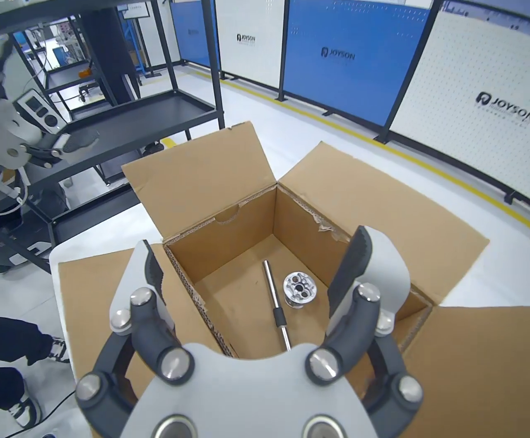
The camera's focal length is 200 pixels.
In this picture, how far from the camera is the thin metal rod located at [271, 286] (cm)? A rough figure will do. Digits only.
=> 40
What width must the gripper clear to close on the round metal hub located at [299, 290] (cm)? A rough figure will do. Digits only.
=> 6
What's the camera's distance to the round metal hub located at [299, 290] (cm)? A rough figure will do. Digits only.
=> 35
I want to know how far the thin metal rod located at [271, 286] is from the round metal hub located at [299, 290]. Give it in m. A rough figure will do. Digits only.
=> 0.06
